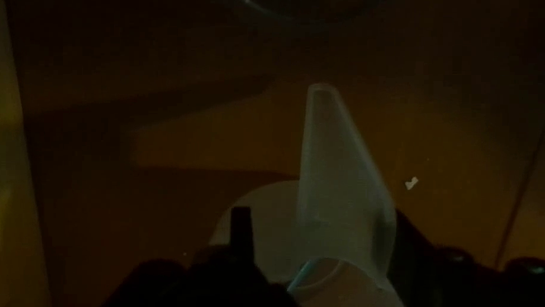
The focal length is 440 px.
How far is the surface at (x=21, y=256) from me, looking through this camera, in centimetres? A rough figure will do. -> 27
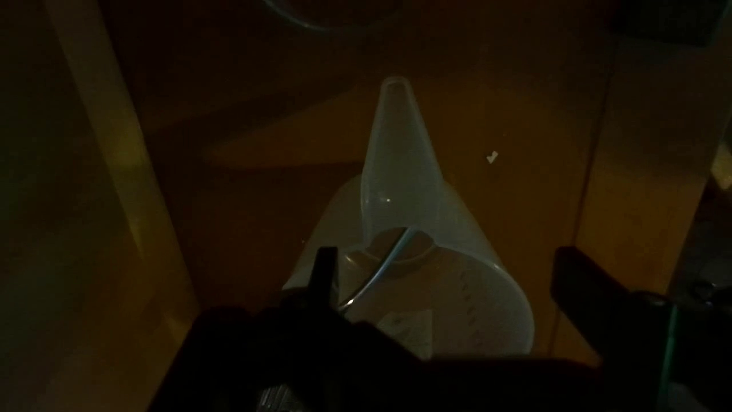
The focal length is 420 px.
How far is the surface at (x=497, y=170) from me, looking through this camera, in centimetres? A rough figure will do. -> 30
